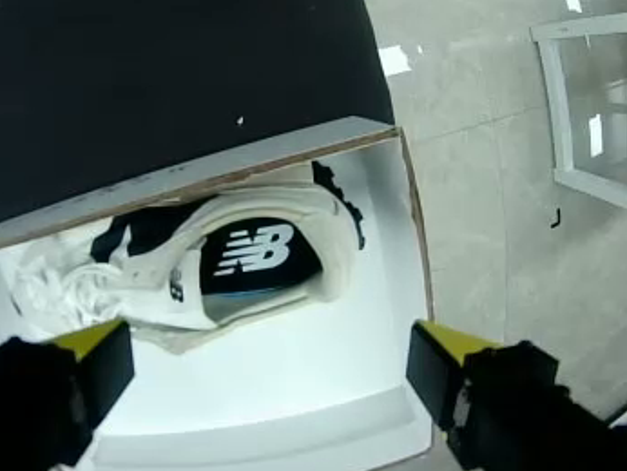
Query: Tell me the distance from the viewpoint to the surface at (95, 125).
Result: Maybe 26.4 centimetres.
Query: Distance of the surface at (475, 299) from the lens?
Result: That's 135.0 centimetres.
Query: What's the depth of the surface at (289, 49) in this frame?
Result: Its depth is about 26.7 centimetres.
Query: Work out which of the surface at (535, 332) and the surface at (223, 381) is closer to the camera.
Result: It looks like the surface at (223, 381) is nearer.
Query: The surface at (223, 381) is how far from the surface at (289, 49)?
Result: Around 31.4 centimetres.
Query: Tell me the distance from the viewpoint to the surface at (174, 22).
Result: The depth is 24.7 centimetres.
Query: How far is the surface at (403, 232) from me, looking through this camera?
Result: Around 24.3 centimetres.
